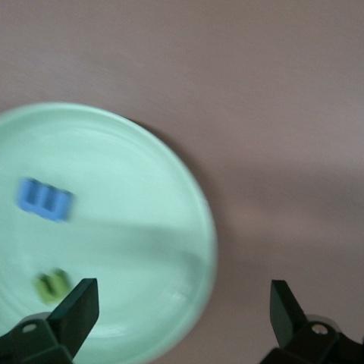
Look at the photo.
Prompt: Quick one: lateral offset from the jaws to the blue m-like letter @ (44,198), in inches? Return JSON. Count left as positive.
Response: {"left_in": 4.2}

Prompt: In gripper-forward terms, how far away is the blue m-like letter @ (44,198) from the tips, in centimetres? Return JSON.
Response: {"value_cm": 5.4}

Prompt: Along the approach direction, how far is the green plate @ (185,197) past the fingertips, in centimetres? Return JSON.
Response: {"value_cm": 4.7}

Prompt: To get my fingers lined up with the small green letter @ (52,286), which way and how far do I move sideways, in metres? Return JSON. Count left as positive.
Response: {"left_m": 0.108}

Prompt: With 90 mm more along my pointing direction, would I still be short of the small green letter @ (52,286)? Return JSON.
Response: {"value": false}

